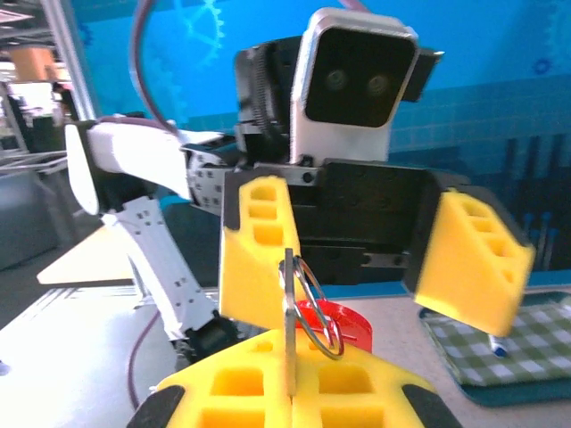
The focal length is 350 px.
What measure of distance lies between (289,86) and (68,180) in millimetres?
3501

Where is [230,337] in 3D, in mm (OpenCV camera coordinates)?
(-80, 170, 495)

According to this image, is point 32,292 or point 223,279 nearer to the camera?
point 223,279

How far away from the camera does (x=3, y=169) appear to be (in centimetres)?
297.4

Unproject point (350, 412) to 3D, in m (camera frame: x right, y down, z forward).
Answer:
(0.011, 0.033, 0.059)

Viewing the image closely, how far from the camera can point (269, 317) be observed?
110mm

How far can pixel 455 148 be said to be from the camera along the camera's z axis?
683 mm

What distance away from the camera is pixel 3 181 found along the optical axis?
278.7 centimetres

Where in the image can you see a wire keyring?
(313, 304)

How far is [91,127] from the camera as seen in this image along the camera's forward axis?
0.401 metres

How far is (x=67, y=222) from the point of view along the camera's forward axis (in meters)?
3.146

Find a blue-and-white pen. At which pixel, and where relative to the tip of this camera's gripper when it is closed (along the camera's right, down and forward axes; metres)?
(495, 345), offset (0.334, 0.171, 0.463)

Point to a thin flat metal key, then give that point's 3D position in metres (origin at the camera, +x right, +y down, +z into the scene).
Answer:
(290, 333), at (0.001, 0.022, 0.068)

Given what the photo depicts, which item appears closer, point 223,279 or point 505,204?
point 223,279

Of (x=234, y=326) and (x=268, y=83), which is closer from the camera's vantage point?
(x=268, y=83)

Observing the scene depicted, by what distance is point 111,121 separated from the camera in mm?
406

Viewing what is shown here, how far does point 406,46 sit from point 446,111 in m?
0.596

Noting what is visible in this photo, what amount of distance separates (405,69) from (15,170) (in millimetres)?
3654

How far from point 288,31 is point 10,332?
86.9 centimetres

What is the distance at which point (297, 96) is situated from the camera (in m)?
0.159
